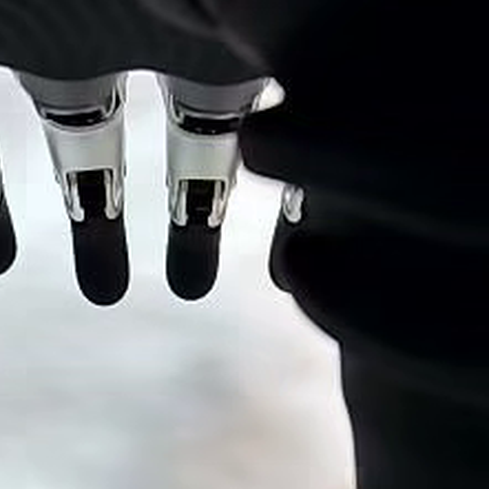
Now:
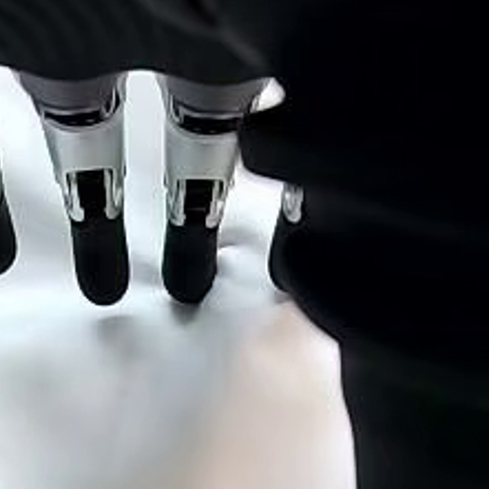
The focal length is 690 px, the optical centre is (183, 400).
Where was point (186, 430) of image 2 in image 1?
out of view
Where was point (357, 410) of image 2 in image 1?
on the gripper
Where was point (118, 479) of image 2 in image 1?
out of view
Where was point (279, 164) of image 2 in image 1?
on the gripper
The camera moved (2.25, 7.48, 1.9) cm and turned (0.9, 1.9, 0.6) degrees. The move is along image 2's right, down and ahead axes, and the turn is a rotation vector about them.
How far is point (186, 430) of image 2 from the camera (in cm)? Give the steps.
In image 1: out of view, so can't triangulate
Depth ~ 24.9 cm
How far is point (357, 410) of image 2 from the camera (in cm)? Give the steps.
In image 1: it moves with the camera, so can't triangulate
Depth ~ 7.1 cm
